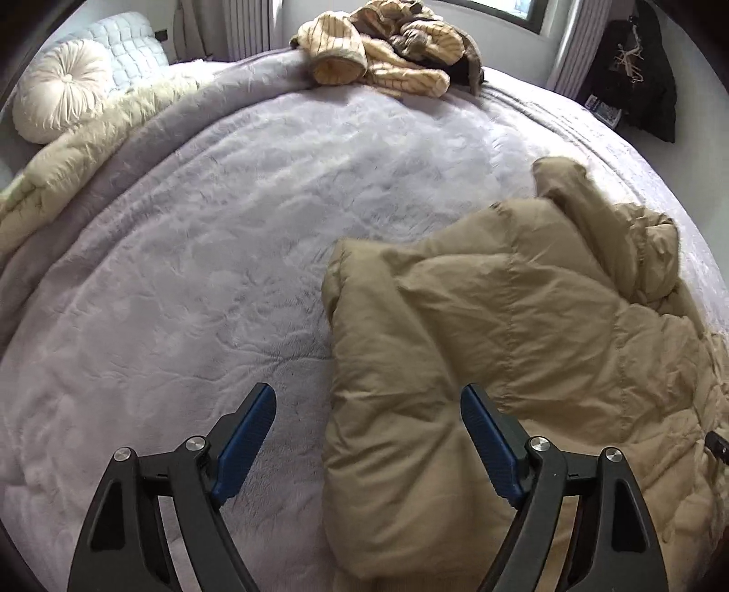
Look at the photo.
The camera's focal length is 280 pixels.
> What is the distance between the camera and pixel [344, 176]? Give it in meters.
It's roughly 0.250 meters from the lens.
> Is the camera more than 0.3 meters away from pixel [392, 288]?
No
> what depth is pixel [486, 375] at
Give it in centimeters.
11.9 centimeters, roughly.
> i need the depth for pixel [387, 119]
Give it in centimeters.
Its depth is about 33.8 centimeters.
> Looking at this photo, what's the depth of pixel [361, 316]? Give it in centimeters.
Close to 11.9 centimeters.
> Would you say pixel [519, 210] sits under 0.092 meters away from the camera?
No
